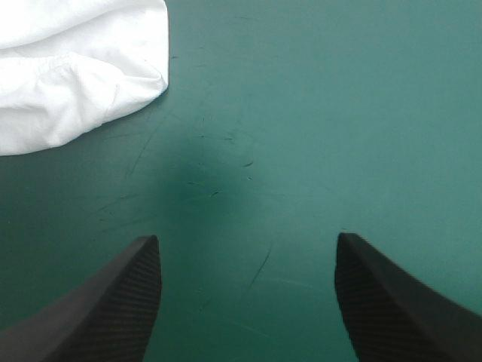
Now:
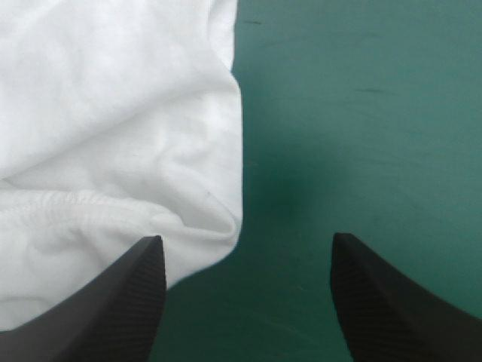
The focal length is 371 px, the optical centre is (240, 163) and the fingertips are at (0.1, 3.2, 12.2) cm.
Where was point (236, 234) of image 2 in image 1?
[162, 80]
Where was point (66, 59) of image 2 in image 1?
out of view
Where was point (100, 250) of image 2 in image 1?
[82, 86]
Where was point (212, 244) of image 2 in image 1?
[143, 84]
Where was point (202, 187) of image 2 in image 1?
[141, 57]
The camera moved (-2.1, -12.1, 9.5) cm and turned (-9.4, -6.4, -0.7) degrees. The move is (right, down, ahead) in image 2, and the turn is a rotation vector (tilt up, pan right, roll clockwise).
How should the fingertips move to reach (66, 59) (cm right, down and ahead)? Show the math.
In image 1: out of view, so can't triangulate
Depth by eye ≈ 14.0 cm
Right of the camera = (x − centre x) × depth ÷ focal length = (66 − 240) × 14.0 ÷ 371 = -6.6 cm
Down from the camera = (y − centre y) × depth ÷ focal length = (59 − 163) × 14.0 ÷ 371 = -3.9 cm
From the fingertips = (right, down, depth) − fingertips = (-6.6, -3.9, 14.0) − (0.1, 3.2, 12.2) = (-6.7, -7.1, 1.8) cm
Between the fingers? no
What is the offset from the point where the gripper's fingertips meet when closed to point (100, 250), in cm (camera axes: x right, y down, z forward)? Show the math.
In image 1: (82, 86)
Lens distortion: small
Without the rotation = (82, 86) rotated by (9.4, 6.4, 0.7) degrees = (124, 23)
Disparity in y = 23 − 250 = -227 px
Pixels from centre = 23 − 163 = -140 px
Depth = (focal length × move down − pixels from centre × move ahead) ÷ disparity = (371 × (-12.1) − (-140) × 9.5) ÷ (-227) = (-4489.1 − (-1330)) ÷ (-227) = -3159.1 ÷ (-227) = 13.9 cm
Right of the camera = (x − centre x) × depth ÷ focal length = (100 − 240) × 13.9 ÷ 371 = -5.2 cm
Down from the camera = (y − centre y) × depth ÷ focal length = (250 − 163) × 13.9 ÷ 371 = 3.3 cm
From the fingertips = (right, down, depth) − fingertips = (-5.2, 3.3, 13.9) − (0.1, 3.2, 12.2) = (-5.3, 0.1, 1.7) cm
Between the fingers? no
